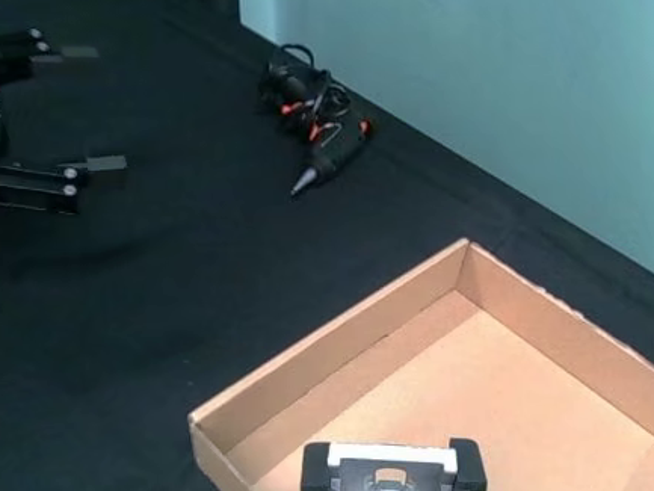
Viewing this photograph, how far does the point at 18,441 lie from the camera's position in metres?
0.284

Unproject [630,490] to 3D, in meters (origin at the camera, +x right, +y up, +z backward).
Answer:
(0.154, -0.125, -0.292)

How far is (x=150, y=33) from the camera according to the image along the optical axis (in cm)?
63.8

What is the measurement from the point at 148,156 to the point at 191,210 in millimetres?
76

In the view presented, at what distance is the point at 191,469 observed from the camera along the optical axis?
28.2cm

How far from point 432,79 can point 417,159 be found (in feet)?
1.310

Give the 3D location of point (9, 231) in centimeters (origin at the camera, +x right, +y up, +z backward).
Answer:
(-20.6, 0.9, -39.1)

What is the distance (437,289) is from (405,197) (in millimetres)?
114

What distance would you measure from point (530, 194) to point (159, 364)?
622mm

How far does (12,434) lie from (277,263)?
17.9 centimetres

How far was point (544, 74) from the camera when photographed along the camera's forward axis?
2.369ft

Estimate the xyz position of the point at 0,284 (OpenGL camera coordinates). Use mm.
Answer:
(-194, -23, -357)

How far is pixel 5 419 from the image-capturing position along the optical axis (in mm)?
293

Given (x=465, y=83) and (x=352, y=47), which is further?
(x=352, y=47)

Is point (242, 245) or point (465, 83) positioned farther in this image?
point (465, 83)

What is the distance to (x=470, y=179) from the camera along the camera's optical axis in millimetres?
490

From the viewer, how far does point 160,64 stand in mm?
588

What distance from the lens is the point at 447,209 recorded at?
17.99 inches

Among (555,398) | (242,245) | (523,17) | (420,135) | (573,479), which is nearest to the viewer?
(573,479)

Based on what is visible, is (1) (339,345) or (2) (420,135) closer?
(1) (339,345)

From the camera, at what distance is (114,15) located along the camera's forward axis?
2.169 feet

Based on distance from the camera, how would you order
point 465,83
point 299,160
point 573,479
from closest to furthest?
point 573,479 < point 299,160 < point 465,83

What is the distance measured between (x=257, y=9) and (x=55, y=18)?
19.13 inches
